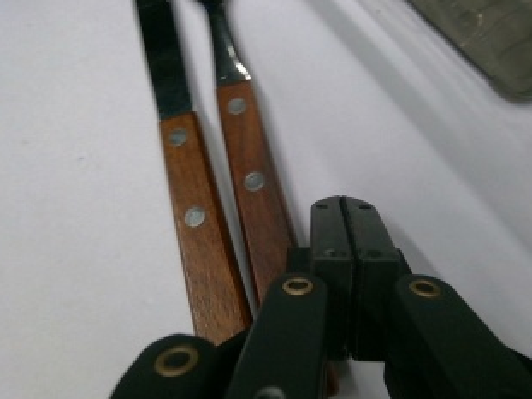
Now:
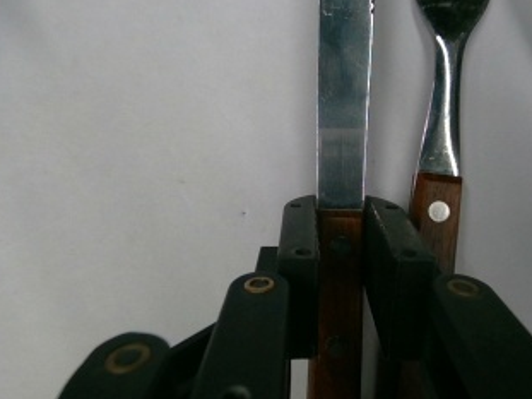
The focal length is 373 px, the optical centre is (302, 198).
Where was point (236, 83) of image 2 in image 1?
[76, 62]
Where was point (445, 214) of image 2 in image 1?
[242, 107]
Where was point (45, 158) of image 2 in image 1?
out of view
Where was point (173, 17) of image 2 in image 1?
[26, 28]
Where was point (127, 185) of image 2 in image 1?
out of view
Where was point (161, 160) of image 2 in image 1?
[8, 129]
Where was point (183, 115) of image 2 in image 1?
[30, 92]
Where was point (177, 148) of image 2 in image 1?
[23, 117]
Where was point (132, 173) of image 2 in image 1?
out of view
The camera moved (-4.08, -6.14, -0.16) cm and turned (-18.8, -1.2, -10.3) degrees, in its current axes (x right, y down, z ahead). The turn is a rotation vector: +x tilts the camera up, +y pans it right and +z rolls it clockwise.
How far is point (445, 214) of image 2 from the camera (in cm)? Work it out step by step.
Same point in image 1: (242, 107)
Lens distortion: small
With the camera's turn undone = (242, 107) rotated by (18.8, 1.2, 10.3) degrees = (273, -49)
Disparity in y = -49 − 214 = -263 px
Pixels from centre = -49 − 198 = -247 px
Depth = (focal length × move down − pixels from centre × move ahead) ÷ disparity = (373 × (-6.14) − (-247) × (-0.16)) ÷ (-263) = (-2290.22 − 39.52) ÷ (-263) = -2329.74 ÷ (-263) = 8.9 cm
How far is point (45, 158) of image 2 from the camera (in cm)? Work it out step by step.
Same point in image 1: out of view, so can't triangulate
Depth ≈ 11.4 cm
